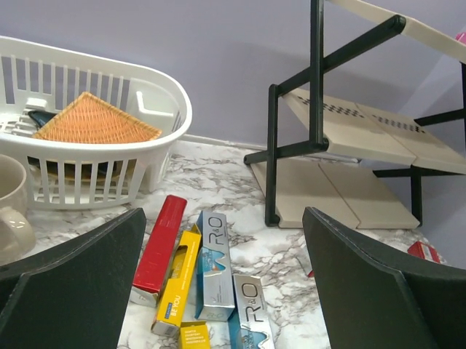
### To push the beige cup away from the gripper, which side of it should your hand go on, right or left, as seen from the camera?
right

### If the gripper moved right, as seen from its wrist camera, would that carry it toward the beige cup?
no

### If the photo were flipped vertically, which side would the red carton at (153, 269) be on, right or left?
left

